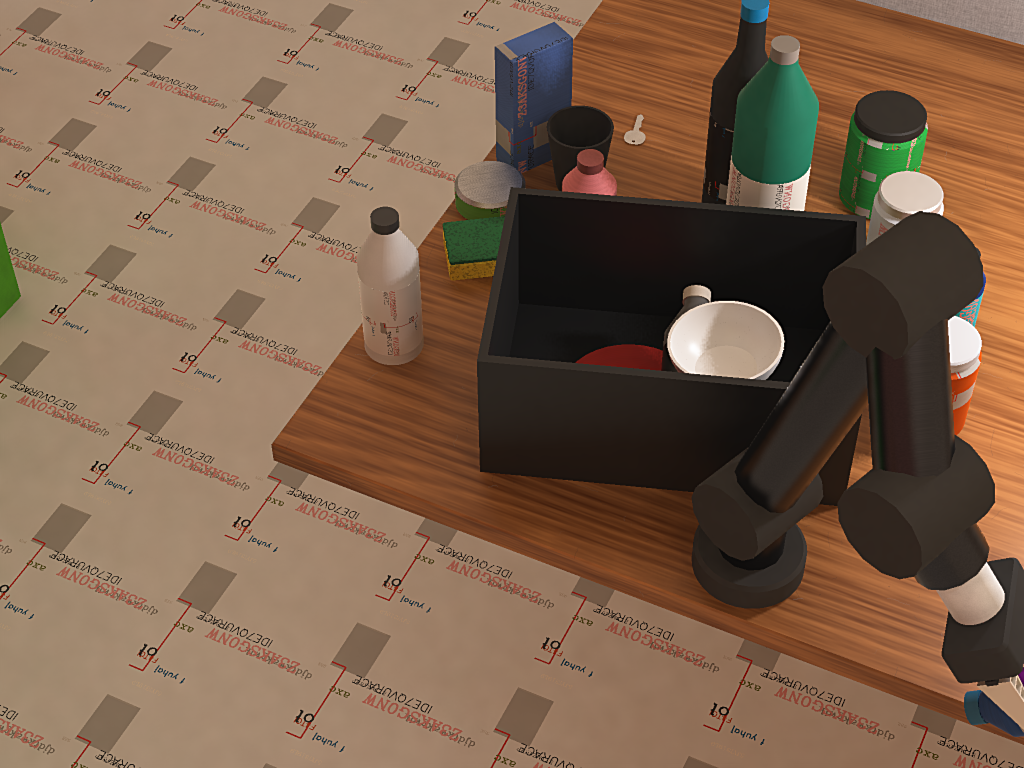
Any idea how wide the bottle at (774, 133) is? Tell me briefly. My estimate is 0.09 meters.
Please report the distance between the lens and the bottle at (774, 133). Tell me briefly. 1.99 meters.
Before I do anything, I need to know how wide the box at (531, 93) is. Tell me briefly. It's about 0.10 meters across.
